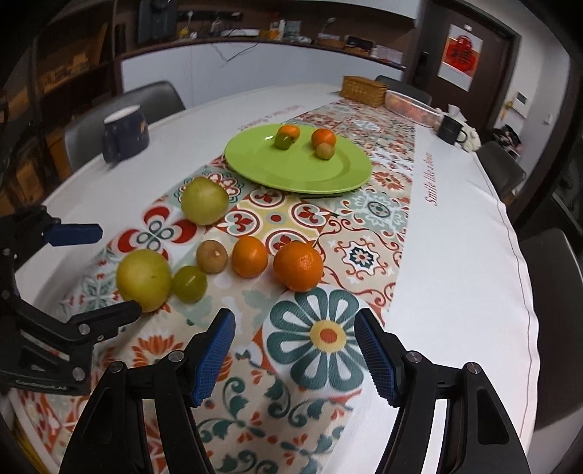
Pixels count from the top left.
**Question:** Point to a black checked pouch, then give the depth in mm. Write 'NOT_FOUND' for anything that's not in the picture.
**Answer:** NOT_FOUND

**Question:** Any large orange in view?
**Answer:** Yes

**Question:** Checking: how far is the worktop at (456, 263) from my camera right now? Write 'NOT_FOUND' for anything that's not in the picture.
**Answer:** 235 millimetres

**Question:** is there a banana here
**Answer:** No

